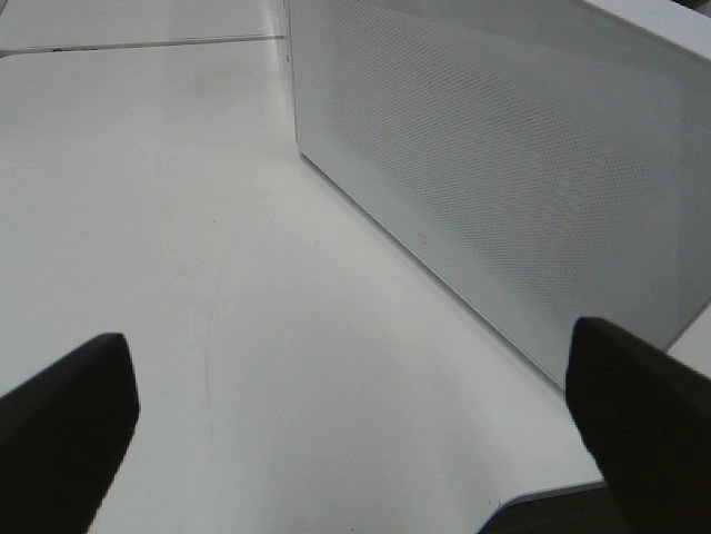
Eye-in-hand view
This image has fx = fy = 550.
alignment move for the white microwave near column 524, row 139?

9.2 cm to the right / 2.1 cm up

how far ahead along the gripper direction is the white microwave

18.3 cm

